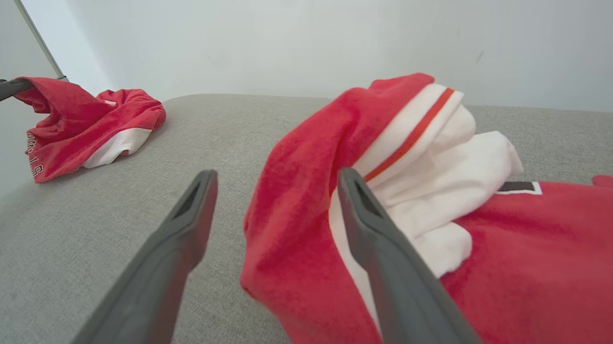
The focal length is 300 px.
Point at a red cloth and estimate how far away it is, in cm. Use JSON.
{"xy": [84, 121], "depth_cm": 38.8}
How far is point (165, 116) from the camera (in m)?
0.452
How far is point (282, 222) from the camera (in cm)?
11.8
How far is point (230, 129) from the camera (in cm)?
38.3
